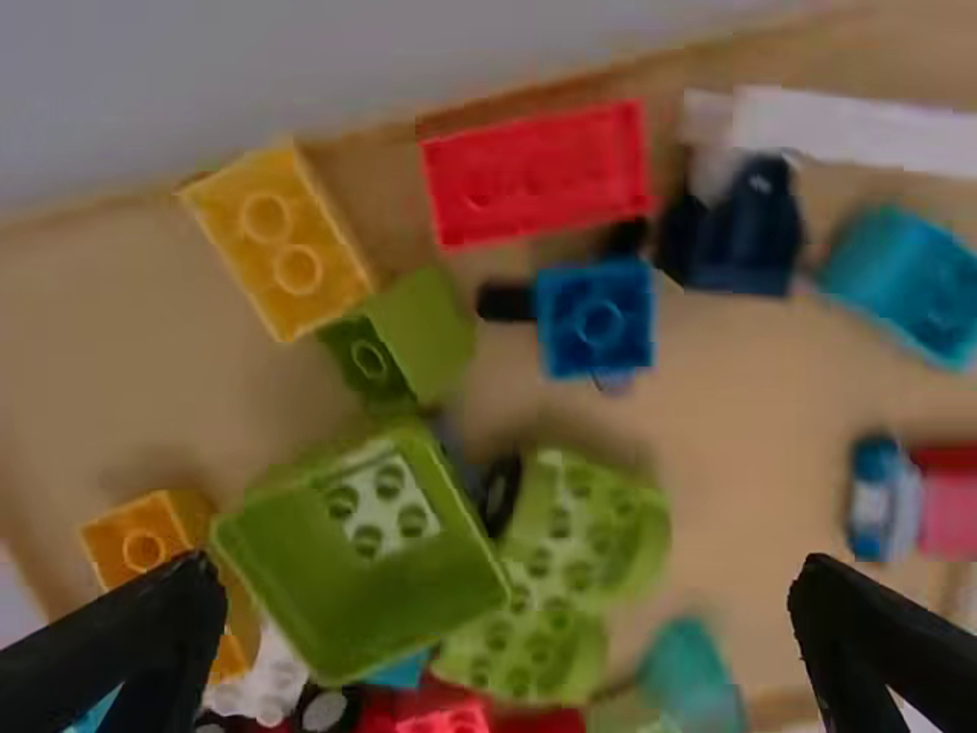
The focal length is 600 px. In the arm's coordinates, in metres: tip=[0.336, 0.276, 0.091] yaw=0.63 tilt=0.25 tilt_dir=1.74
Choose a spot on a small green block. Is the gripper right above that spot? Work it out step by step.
Small green block: at (420, 336)
Where the gripper would land: (466, 396)
Error right in the image ≈ -0.014 m
Error up in the image ≈ 0.025 m
Image right, in the arm's axes = (cos(yaw), sin(yaw)) = (cos(0.63), sin(0.63)) = (0.808, 0.589)
Image up, in the arm's axes = (-sin(yaw), cos(yaw)) = (-0.589, 0.808)
Move = error right × image right + error up × image up = -0.014 × (0.808, 0.589) + 0.025 × (-0.589, 0.808) = (-0.026, 0.012) m
Goal = tip + move = (0.336, 0.276) + (-0.026, 0.012) = (0.310, 0.288) m
Length of the move = √((-0.026)² + 0.012²) = 0.029 m
Lined up (within 0.02 m)? 0.029 ≥ 0.02, so no
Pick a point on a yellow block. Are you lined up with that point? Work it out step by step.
Yellow block: at (278, 242)
Where the gripper would land: (466, 396)
Error right in the image ≈ -0.052 m
Error up in the image ≈ 0.053 m
Image right, in the arm's axes = (cos(yaw), sin(yaw)) = (cos(0.63), sin(0.63)) = (0.808, 0.589)
Image up, in the arm's axes = (-sin(yaw), cos(yaw)) = (-0.589, 0.808)
Move = error right × image right + error up × image up = -0.052 × (0.808, 0.589) + 0.053 × (-0.589, 0.808) = (-0.073, 0.012) m
Goal = tip + move = (0.336, 0.276) + (-0.073, 0.012) = (0.263, 0.288) m
Length of the move = √((-0.073)² + 0.012²) = 0.074 m
Lined up (within 0.02 m)? 0.074 ≥ 0.02, so no
